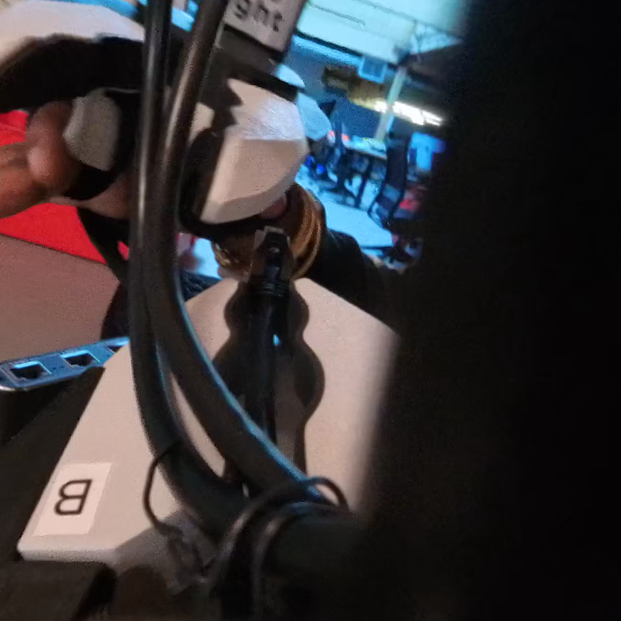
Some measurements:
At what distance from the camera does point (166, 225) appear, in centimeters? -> It's 9 cm away.
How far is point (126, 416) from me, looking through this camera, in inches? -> The depth is 3 in.
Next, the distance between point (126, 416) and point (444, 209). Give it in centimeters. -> My estimate is 6 cm.
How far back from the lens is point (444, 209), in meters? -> 0.04 m, roughly.
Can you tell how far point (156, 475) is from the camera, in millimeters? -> Around 71 mm.
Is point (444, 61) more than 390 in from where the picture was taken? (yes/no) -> no
